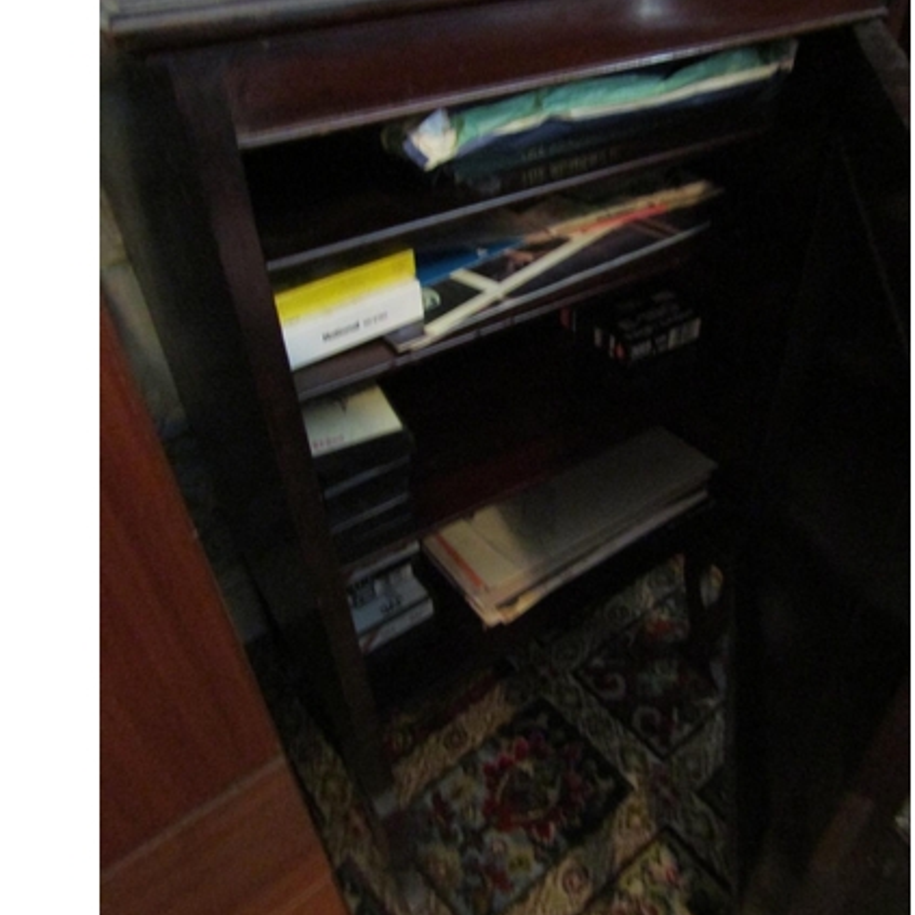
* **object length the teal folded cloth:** 27 cm.
